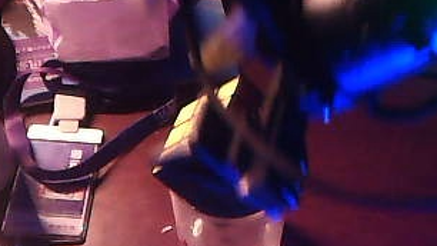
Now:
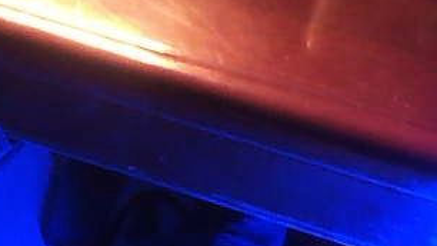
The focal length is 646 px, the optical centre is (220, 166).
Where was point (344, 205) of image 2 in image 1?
out of view
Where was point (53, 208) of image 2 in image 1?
out of view
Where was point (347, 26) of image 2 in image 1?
out of view
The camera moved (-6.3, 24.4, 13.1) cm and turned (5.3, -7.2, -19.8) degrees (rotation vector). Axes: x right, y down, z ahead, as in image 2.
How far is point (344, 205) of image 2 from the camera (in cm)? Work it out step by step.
Same point in image 1: out of view, so can't triangulate
Estimated depth ≈ 25.1 cm
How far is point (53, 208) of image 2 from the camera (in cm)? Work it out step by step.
Same point in image 1: out of view, so can't triangulate
Estimated depth ≈ 110.7 cm
